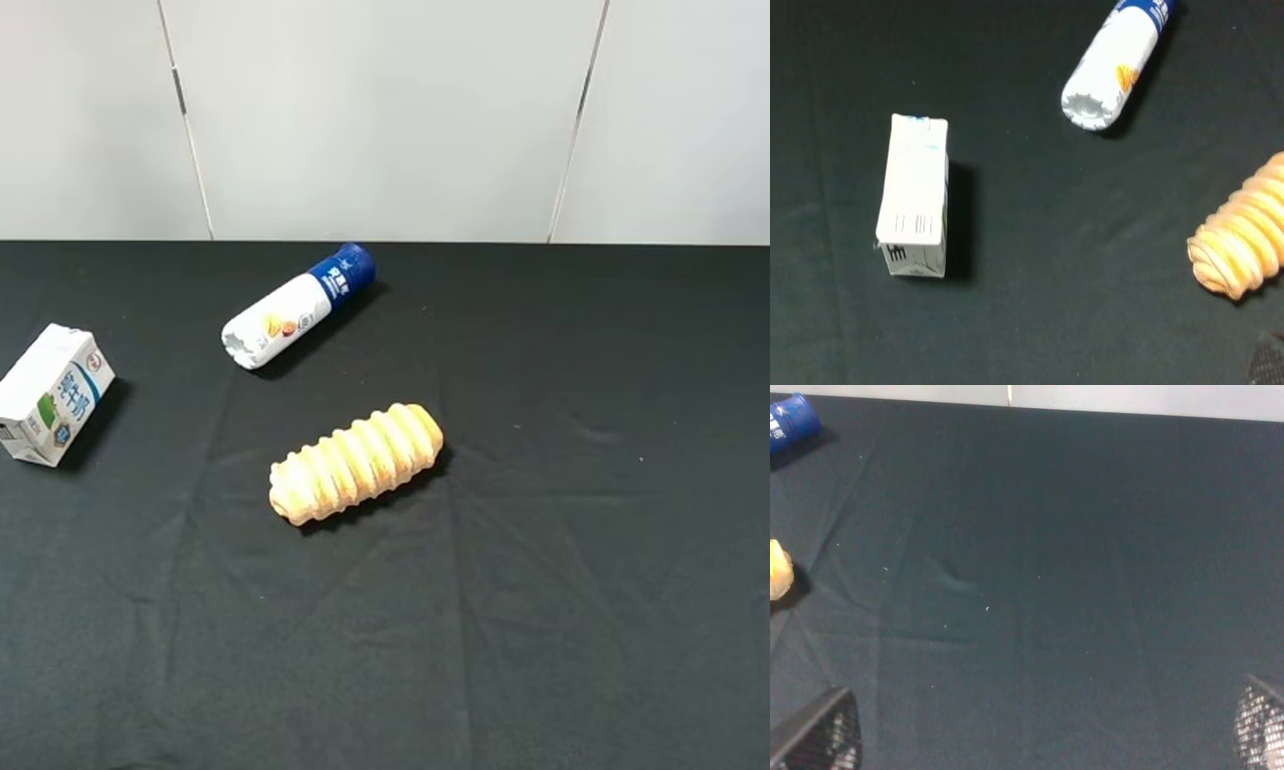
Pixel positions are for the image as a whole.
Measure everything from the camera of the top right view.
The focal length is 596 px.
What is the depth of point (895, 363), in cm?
41.9
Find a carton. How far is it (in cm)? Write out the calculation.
Position in the image: (912, 194)
Opposite edges: (910, 275), (914, 116)
Apparent span = √((914 − 910)² + (275 − 116)²) = 159 px
True span ≈ 11.7 cm
Distance = focal length × true span ÷ apparent span = 596 × 11.7 ÷ 159 = 43.9 cm
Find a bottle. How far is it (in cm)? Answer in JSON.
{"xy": [1119, 64], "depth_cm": 48.6}
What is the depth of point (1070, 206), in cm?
48.2
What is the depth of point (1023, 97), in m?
0.53
